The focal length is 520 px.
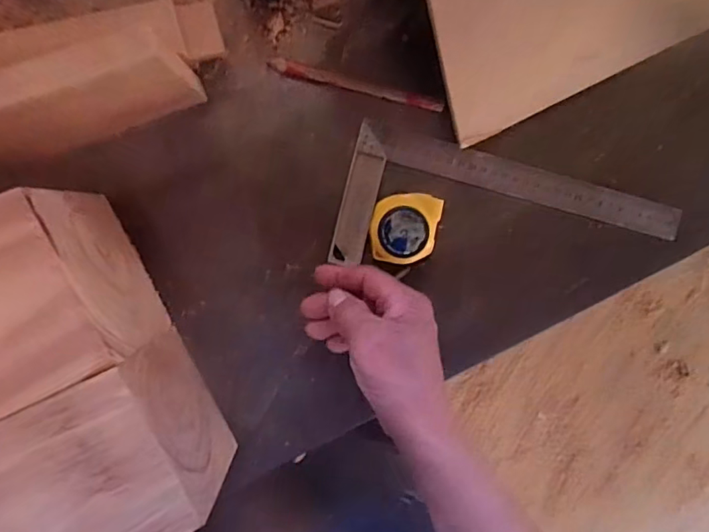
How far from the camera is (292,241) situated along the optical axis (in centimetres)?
44.4

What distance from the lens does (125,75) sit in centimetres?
31.8

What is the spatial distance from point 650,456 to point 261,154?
1.34 m

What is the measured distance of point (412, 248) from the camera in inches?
16.37

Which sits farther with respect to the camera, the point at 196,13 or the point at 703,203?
the point at 703,203

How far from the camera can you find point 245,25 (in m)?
0.42

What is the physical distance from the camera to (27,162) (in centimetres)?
40.2

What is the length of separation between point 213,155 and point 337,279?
147mm

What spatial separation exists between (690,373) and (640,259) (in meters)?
1.02

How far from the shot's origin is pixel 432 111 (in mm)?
431

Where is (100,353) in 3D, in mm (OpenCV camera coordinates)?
(-153, 53, 328)

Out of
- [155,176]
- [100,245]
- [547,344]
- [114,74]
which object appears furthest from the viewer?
[547,344]

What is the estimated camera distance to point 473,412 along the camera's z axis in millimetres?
1283

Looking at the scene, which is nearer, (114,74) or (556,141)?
(114,74)

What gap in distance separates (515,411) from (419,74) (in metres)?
1.05

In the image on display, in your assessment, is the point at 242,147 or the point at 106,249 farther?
the point at 242,147

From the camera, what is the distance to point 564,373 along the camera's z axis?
125.6 centimetres

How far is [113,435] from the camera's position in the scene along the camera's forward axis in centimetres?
33.5

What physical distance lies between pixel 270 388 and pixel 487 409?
0.95 meters

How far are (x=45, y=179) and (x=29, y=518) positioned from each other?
9.44 inches

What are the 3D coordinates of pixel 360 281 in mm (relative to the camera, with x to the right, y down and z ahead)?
(5, 12, 388)

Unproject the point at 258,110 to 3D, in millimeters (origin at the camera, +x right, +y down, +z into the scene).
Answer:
(-77, -126, 431)

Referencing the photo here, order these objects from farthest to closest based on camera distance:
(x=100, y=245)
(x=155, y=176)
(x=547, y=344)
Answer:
(x=547, y=344)
(x=155, y=176)
(x=100, y=245)
